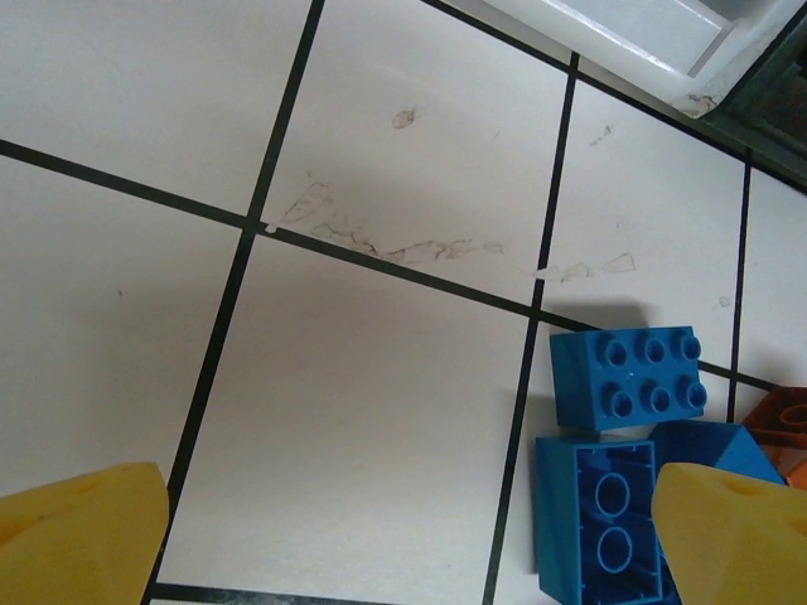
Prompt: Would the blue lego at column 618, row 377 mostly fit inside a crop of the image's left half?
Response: no

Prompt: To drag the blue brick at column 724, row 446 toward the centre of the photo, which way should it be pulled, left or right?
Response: left

